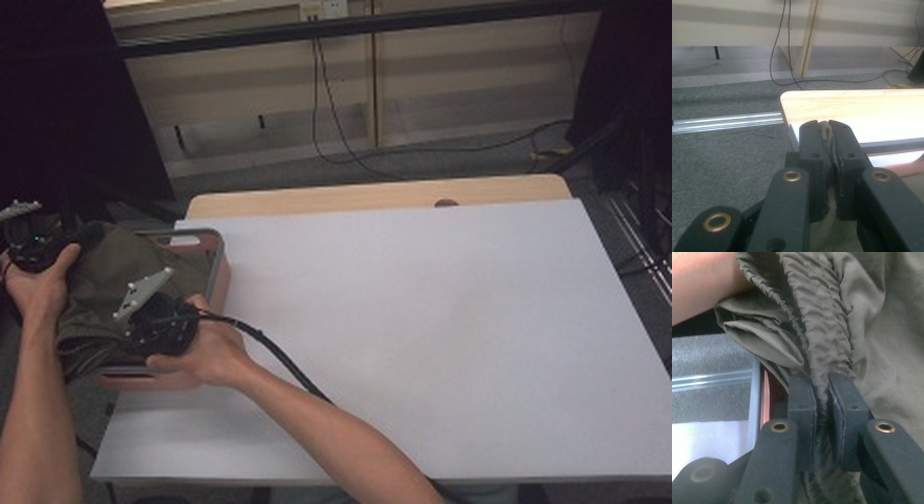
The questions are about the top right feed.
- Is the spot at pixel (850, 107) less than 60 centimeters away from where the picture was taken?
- yep
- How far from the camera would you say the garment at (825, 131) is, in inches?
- approximately 4 inches
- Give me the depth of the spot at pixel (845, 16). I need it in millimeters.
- approximately 1402 millimeters
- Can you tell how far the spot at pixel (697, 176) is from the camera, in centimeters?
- approximately 95 centimeters
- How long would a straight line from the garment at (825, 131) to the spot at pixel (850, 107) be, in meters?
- approximately 0.30 meters
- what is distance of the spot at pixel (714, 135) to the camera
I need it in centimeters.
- approximately 111 centimeters
